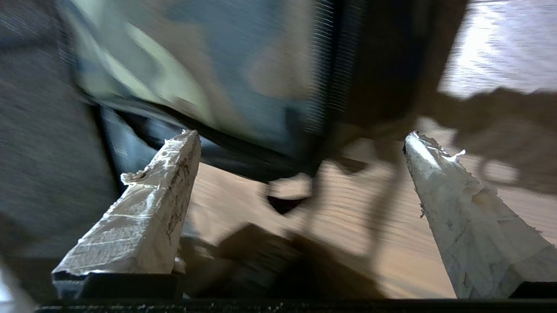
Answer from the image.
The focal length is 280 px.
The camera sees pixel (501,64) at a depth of 0.223 m.
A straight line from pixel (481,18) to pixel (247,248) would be 0.503 m long.
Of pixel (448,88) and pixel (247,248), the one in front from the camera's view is pixel (448,88).
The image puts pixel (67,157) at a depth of 0.567 m.
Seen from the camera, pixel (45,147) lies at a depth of 0.535 m.
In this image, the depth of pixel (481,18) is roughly 0.222 m.
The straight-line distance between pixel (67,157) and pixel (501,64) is 0.705 m.
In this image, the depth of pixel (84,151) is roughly 0.589 m.
